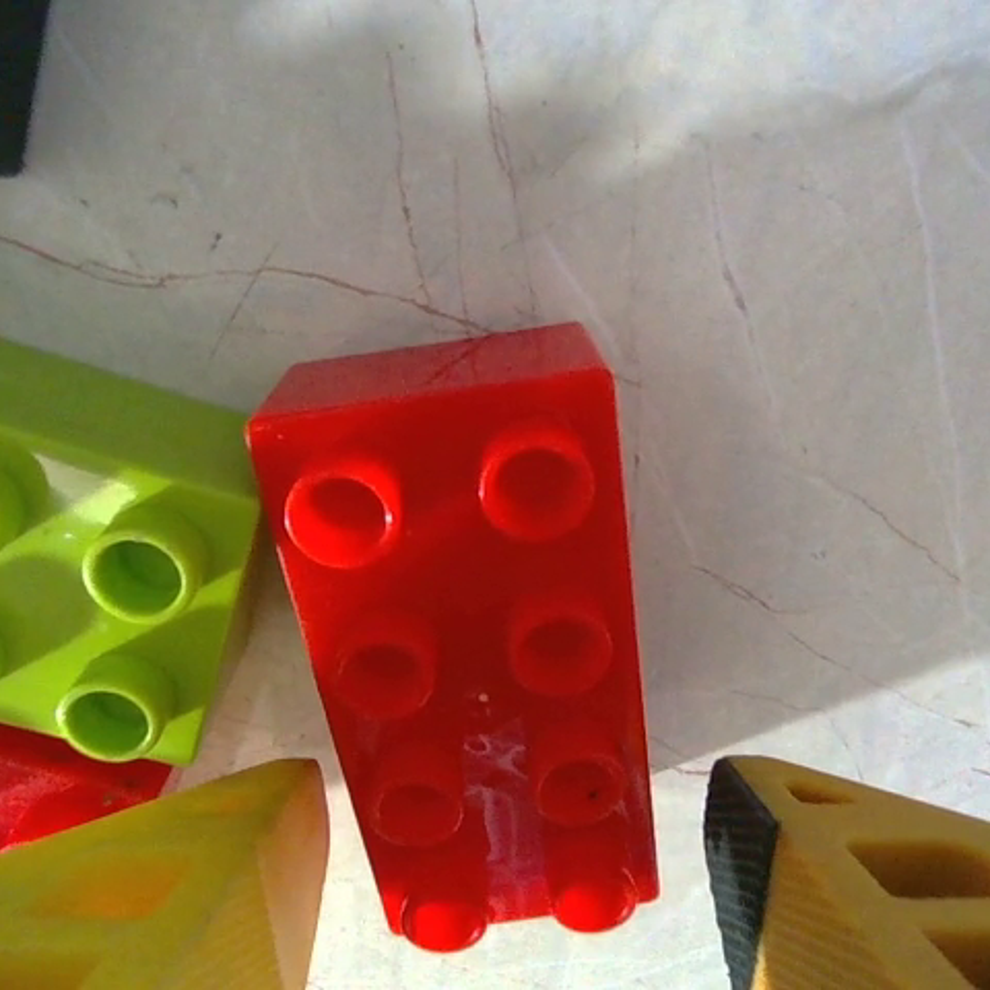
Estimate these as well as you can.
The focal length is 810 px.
Query: Hauling the red eight-stud brick at [465, 642] over to the lime-green brick at [44, 588], which side of the red eight-stud brick at [465, 642] is the leading side, right or left?
Result: left
Query: Which vertical line of a 3x3 composition grid lies farther from the lime-green brick at [44, 588]: right or left?
Result: right
